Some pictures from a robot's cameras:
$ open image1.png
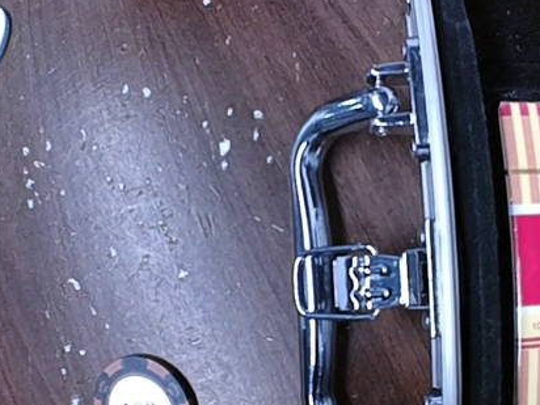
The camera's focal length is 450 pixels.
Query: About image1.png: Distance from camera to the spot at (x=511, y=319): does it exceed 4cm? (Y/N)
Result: Y
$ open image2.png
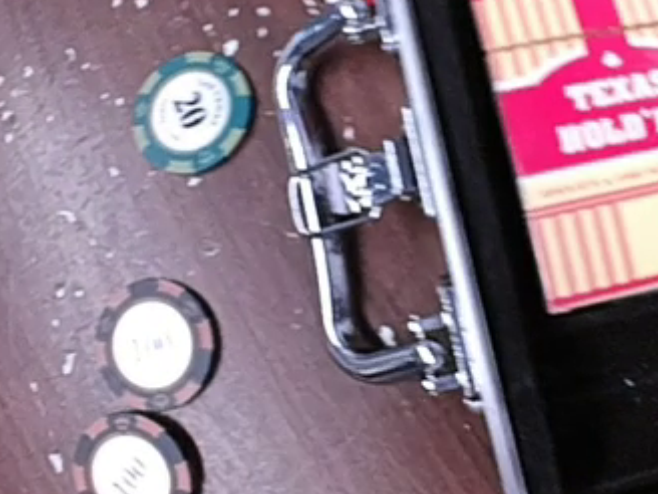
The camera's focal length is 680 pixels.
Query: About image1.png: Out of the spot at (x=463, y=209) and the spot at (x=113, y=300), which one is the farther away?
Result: the spot at (x=113, y=300)
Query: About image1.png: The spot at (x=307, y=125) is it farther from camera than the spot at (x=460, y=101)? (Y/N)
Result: Y
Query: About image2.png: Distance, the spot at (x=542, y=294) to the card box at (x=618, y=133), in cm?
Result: 4.6cm
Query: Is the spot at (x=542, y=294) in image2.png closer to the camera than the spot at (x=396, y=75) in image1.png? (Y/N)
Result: N
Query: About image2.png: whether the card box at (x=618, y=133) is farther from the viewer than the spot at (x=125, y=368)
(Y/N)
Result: N
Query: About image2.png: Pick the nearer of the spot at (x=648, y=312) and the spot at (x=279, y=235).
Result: the spot at (x=648, y=312)
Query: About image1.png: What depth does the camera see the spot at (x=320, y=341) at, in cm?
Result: 12.3cm
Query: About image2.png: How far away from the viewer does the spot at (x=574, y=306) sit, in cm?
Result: 16.1cm
